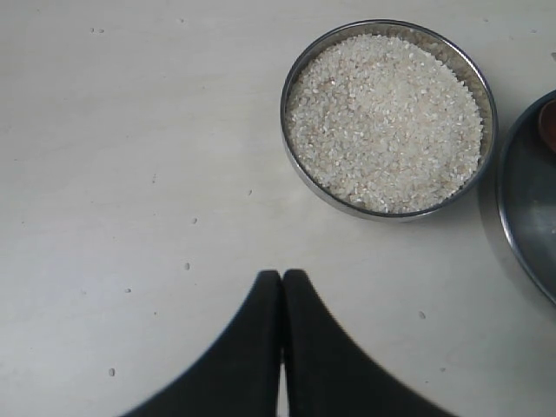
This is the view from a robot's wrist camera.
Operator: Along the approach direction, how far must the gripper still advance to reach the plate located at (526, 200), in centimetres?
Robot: 19.5 centimetres
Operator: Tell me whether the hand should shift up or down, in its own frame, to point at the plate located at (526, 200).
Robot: Down
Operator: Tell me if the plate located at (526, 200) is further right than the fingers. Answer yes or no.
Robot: Yes
